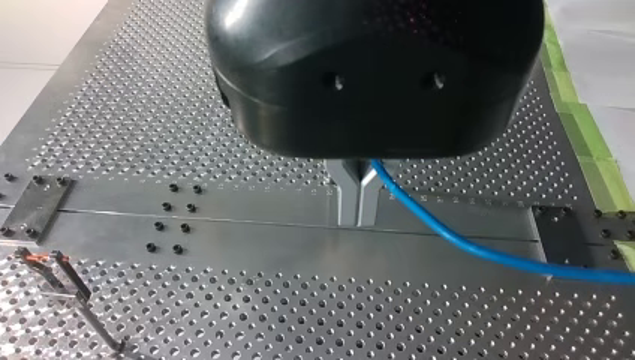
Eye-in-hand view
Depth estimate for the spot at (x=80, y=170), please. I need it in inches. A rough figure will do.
23
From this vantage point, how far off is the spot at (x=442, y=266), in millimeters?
510
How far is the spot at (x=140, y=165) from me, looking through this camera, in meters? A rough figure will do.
0.60
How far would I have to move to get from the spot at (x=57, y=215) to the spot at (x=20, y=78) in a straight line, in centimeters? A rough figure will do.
159
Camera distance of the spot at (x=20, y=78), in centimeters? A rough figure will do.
179
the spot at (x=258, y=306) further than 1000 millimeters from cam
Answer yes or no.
no
